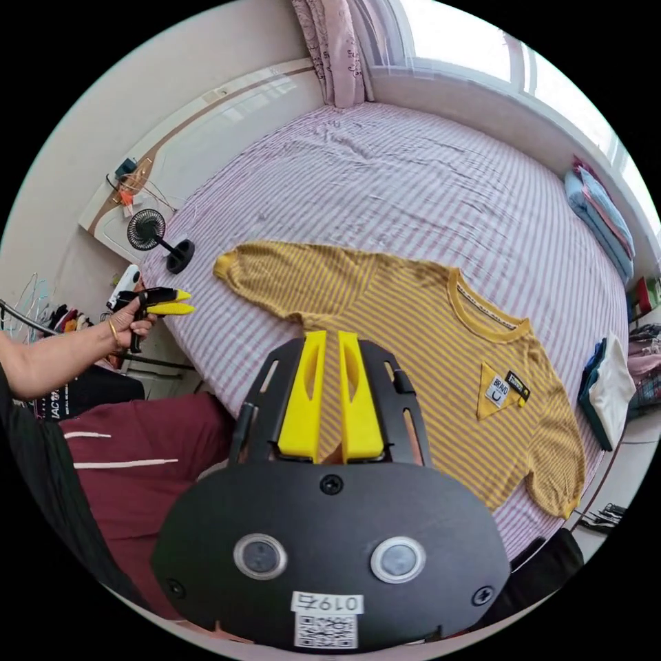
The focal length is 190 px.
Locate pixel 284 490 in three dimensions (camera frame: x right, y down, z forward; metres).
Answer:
(-0.013, 0.042, 0.042)

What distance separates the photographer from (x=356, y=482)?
45 millimetres

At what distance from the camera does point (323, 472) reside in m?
0.047

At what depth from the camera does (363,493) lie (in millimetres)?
42

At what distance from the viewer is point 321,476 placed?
0.152ft

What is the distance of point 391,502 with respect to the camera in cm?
3.9

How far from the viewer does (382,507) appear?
3.9 cm

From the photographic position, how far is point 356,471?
47 mm

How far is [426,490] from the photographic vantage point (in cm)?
4.1

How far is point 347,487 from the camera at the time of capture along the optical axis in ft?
0.143
